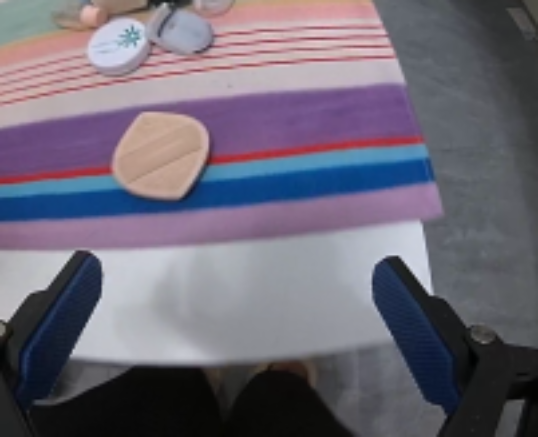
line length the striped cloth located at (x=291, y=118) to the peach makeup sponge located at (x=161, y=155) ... 98 mm
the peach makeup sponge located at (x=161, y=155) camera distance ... 232 mm
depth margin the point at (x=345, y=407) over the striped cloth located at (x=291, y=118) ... 386 mm
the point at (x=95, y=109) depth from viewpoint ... 254 mm
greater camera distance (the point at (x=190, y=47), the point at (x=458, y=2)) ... the point at (x=458, y=2)
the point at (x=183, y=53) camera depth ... 264 mm
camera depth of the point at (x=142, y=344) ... 219 mm
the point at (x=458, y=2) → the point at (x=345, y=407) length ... 1152 mm
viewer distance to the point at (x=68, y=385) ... 603 mm
